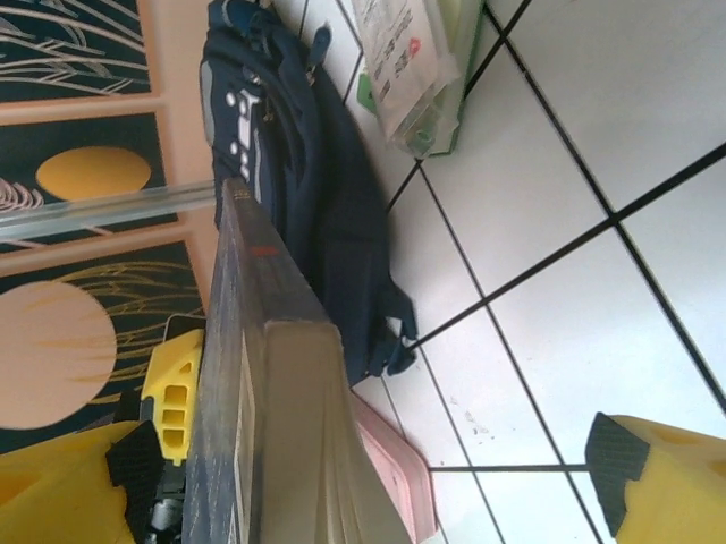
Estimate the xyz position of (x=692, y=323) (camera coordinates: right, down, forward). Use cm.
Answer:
(12.2, 1.7, 16.4)

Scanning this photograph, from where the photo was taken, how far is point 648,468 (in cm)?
7.4

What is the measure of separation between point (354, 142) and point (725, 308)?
26.4 centimetres

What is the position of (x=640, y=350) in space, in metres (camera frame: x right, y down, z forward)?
(0.116, 0.031, 0.185)

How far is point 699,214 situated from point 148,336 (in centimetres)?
86.1

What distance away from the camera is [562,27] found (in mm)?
181

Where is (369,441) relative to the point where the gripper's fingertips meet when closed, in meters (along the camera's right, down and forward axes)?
(0.004, 0.126, 0.342)

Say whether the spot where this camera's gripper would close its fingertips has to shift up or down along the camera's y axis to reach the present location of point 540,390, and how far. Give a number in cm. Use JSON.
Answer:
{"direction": "down", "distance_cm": 2.8}

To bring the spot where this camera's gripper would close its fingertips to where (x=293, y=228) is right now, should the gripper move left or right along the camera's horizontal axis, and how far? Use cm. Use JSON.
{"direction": "left", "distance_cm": 5.6}

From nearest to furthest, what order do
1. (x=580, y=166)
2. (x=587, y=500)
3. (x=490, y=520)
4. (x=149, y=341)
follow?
(x=580, y=166), (x=587, y=500), (x=490, y=520), (x=149, y=341)

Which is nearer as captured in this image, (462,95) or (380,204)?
(462,95)

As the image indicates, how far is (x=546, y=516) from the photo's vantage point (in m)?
0.266

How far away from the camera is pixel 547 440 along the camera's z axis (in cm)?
25.0

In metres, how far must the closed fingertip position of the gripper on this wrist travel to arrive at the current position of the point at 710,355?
0.142

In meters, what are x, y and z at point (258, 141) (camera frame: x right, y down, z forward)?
(-0.091, -0.118, 0.388)

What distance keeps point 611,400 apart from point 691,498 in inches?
6.17

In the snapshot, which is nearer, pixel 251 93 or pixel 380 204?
pixel 380 204

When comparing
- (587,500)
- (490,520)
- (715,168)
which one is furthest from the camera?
(490,520)

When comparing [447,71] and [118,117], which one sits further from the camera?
[118,117]

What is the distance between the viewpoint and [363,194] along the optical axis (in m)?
0.342

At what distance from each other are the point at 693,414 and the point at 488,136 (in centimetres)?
15.4

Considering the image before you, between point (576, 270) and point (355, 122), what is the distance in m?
0.221

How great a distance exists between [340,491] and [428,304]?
26.5 centimetres

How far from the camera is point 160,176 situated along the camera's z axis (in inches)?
34.51

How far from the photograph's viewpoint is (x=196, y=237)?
932mm

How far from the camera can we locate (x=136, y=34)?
1.952 ft

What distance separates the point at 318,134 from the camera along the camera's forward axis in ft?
1.122
